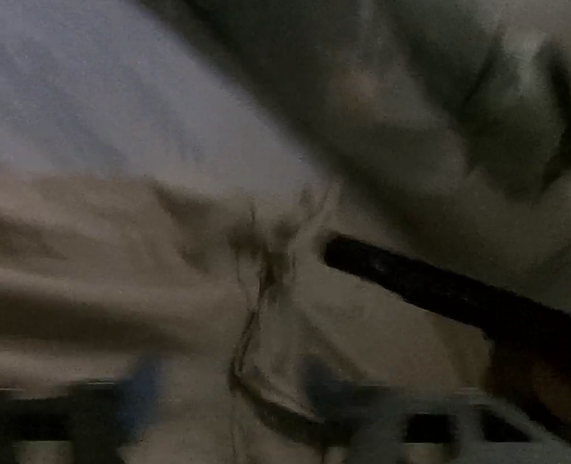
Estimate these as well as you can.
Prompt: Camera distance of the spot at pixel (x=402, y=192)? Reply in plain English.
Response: 562 mm, roughly.

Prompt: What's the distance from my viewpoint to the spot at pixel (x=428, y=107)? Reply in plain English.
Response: Estimated at 519 mm.

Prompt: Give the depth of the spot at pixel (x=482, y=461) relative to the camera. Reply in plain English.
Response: Roughly 64 mm.

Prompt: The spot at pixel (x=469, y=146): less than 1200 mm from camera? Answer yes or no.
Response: yes

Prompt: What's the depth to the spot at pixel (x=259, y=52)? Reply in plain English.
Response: 463 mm, roughly.

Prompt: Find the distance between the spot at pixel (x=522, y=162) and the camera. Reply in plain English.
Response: That's 669 mm.

